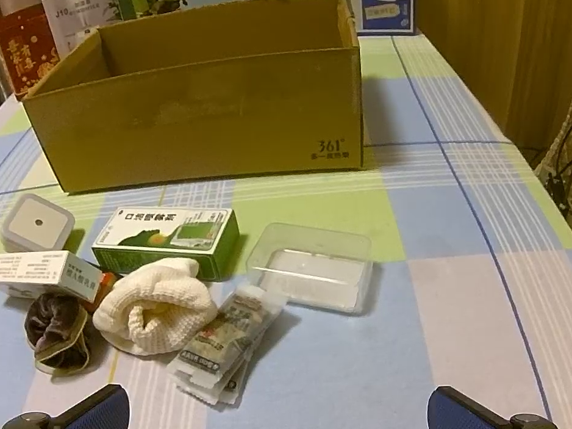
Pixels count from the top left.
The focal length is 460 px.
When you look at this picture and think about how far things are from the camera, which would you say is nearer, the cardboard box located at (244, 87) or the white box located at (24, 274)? the white box
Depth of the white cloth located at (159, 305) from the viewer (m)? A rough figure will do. about 0.30 meters
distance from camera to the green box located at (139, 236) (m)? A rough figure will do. about 0.37 meters
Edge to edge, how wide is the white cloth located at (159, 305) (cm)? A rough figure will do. about 6 centimeters
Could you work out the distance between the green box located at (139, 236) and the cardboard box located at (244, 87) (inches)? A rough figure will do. about 6 inches
